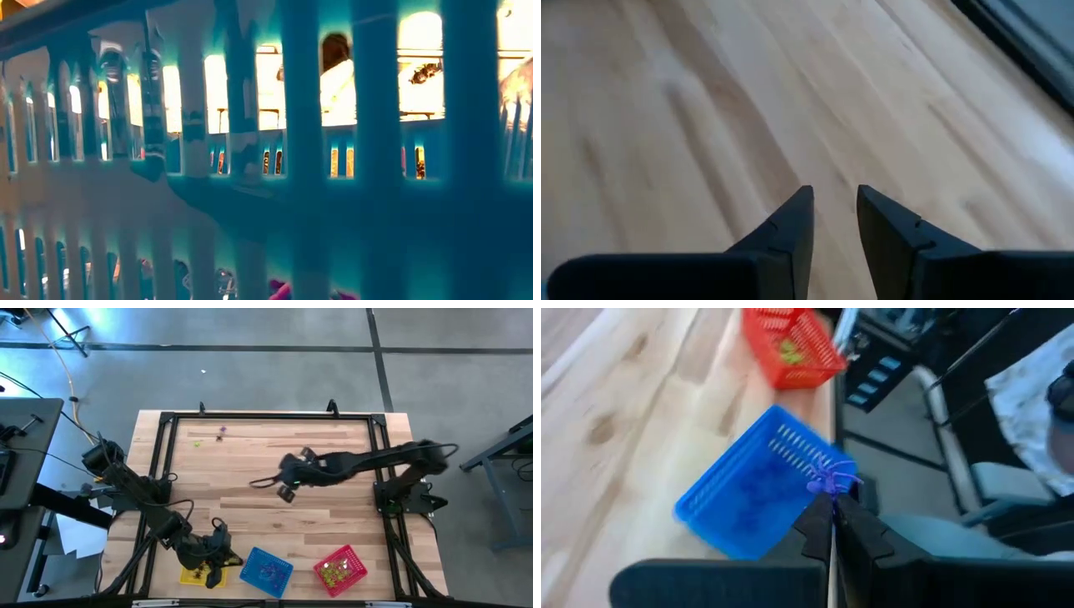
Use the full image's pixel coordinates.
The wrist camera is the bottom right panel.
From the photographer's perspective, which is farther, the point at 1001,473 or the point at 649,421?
the point at 1001,473

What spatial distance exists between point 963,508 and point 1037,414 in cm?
71.2

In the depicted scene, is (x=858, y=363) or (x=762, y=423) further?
(x=858, y=363)

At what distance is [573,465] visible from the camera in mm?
228

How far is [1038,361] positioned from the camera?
5.378 feet

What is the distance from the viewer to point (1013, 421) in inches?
66.87

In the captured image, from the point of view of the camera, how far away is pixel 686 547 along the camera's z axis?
237 millimetres

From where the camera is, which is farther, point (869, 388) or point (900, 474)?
point (900, 474)

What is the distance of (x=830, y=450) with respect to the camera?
295 mm

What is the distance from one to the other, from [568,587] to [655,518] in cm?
7.0

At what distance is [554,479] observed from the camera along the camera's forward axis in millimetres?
217

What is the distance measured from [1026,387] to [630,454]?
7.006 ft

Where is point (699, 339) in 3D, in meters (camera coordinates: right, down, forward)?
(-0.150, -0.166, 0.367)

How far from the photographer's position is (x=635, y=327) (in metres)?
0.33

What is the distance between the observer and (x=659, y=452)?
0.873 feet

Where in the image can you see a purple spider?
(830, 477)

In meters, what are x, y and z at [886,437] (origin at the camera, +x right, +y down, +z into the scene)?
(0.533, -0.157, 1.848)

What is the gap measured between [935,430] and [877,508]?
2.17 metres
